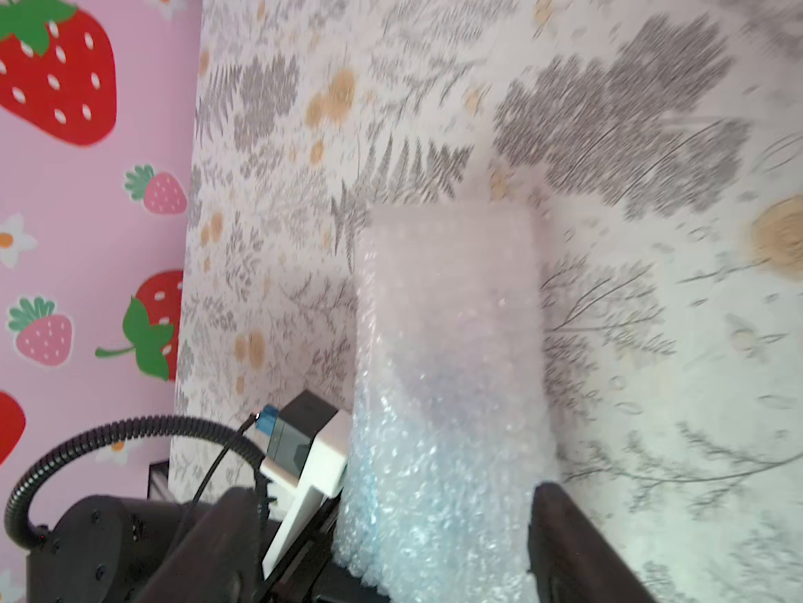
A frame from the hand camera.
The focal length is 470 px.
(1) Distance from the jaw tips to the bubble wrap located at (450, 454) along the approach axis?
A. 2.0 in
B. 3.1 in
C. 4.7 in
Solution: B.
(2) Give the lateral move that would center the gripper on the bubble wrap located at (450, 454).
A. right by 1.0 in
B. left by 1.0 in
Solution: A.
